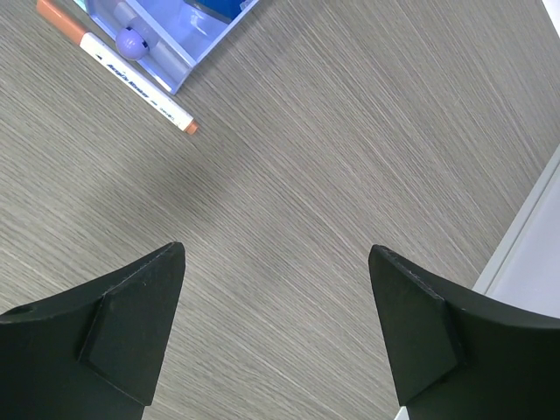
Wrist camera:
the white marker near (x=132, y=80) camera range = 23.9 cm
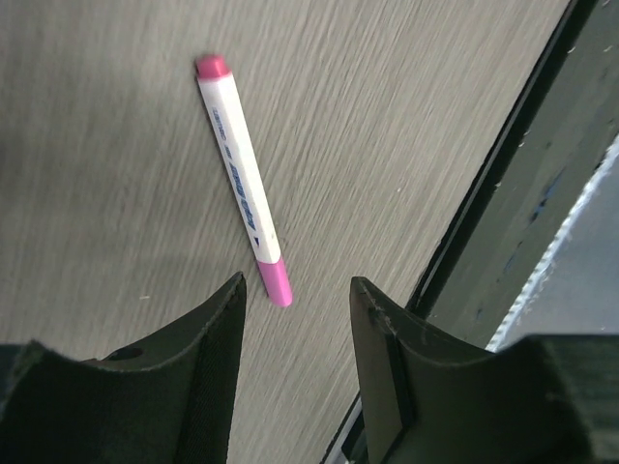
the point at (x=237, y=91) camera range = 15.2 cm
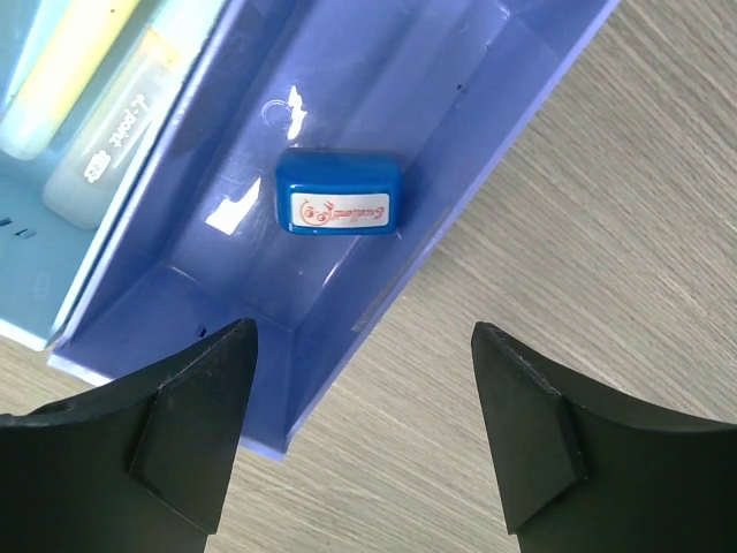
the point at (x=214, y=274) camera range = 19.8 cm
